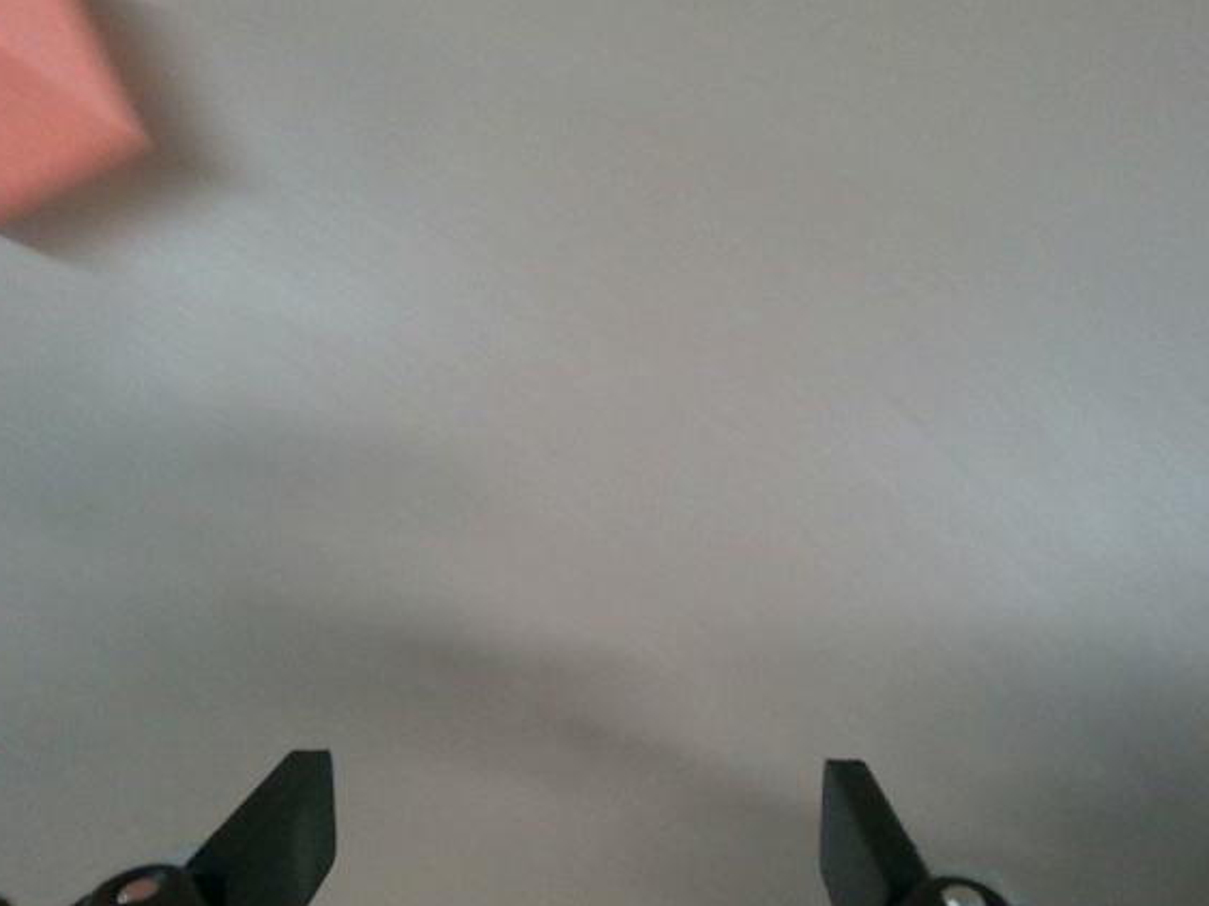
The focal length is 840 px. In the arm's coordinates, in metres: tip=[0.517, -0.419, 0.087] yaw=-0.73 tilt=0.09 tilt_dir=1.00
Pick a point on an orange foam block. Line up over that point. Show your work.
Orange foam block: pixel (35, 114)
Spot straight below the gripper: (603, 690)
Gap right in the image ~ -0.152 m
Gap up in the image ~ 0.168 m
Image right, in the arm's axes = (cos(yaw), sin(yaw)) = (cos(-0.73), sin(-0.73)) = (0.745, -0.667)
Image up, in the arm's axes = (-sin(yaw), cos(yaw)) = (0.667, 0.745)
Move = gap right * image right + gap up * image up = -0.152 * (0.745, -0.667) + 0.168 * (0.667, 0.745) = (-0.001, 0.227) m
Target = tip + move = (0.517, -0.419) + (-0.001, 0.227) = (0.516, -0.192) m
Length of the move = sqrt((-0.001)**2 + 0.227**2) = 0.227 m
Already lined up (within 0.02 m)? 0.227 >= 0.02, so no
